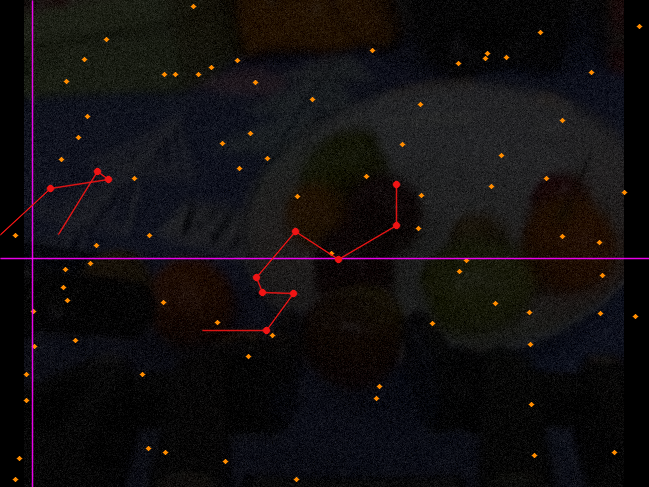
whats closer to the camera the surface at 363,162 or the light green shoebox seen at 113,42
The surface at 363,162.
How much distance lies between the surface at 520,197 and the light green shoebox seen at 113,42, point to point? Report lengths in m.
Approx. 0.37m.
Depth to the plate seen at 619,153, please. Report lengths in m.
Approx. 0.26m.
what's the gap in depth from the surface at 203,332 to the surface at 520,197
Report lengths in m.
Approx. 0.04m.
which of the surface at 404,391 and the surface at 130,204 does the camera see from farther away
The surface at 130,204.
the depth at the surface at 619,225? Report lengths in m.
Approx. 0.23m.
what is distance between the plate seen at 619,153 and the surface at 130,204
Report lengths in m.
Approx. 0.29m.
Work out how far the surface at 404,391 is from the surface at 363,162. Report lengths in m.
Approx. 0.13m.
